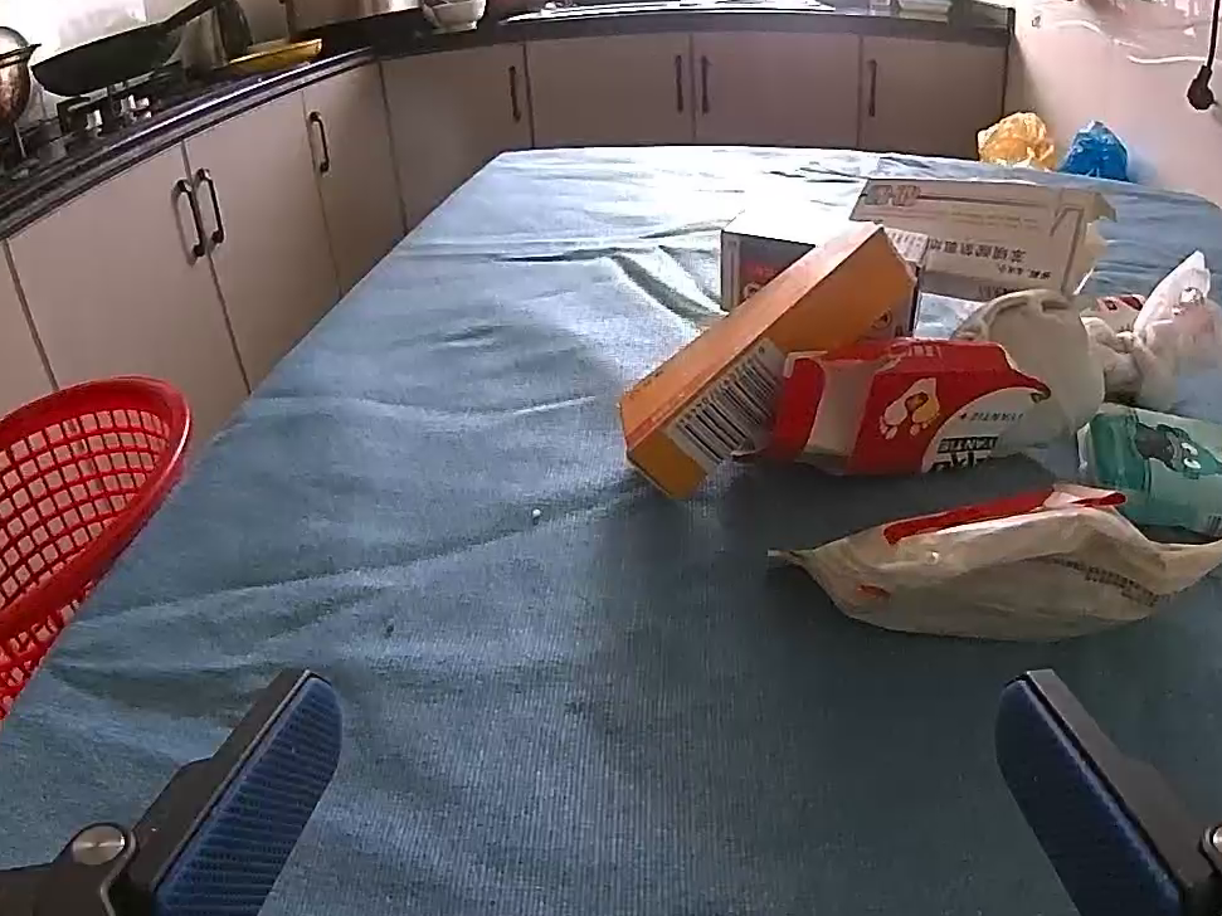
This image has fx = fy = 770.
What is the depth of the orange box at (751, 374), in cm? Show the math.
Real size ≈ 10.1 cm
Endpoints: (635, 465), (902, 258)
Size in the image = √((902 - 635)² + (465 - 258)²) = 338 px
Depth = focal length × real size / size in the image = 770 × 10.1 / 338 = 23.0 cm
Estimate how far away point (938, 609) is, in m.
0.185
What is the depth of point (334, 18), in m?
1.468
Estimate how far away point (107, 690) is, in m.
0.179
